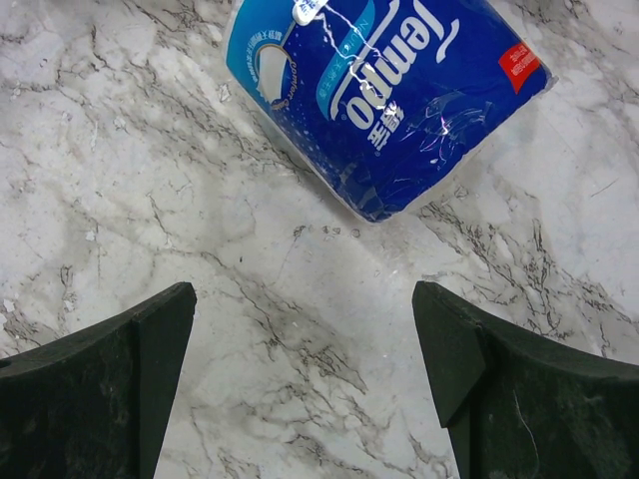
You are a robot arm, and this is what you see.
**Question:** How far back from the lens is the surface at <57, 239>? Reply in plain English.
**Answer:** Depth: 9.7 inches.

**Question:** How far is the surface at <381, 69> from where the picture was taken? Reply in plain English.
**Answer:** About 5.8 inches.

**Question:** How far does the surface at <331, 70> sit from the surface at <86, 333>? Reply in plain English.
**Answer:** Somewhere around 4.8 inches.

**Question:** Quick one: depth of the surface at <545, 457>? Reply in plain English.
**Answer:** About 2.7 inches from the camera.

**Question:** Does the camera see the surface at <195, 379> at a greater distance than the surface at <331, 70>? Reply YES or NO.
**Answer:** YES

